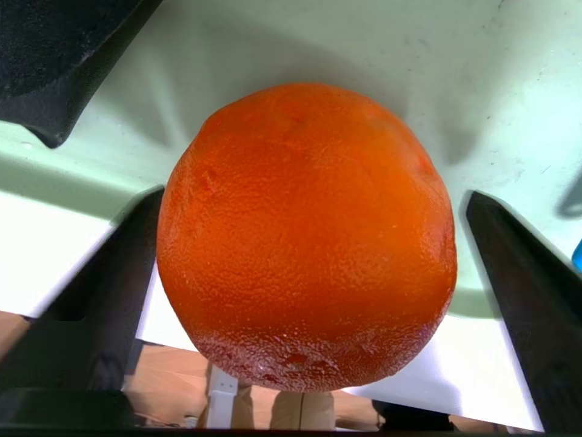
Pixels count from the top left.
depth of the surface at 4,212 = 164 mm.
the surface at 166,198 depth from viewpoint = 83 mm.
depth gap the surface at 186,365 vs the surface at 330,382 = 2300 mm.
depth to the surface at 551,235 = 155 mm.
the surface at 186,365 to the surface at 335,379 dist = 2541 mm.
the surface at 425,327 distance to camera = 76 mm.
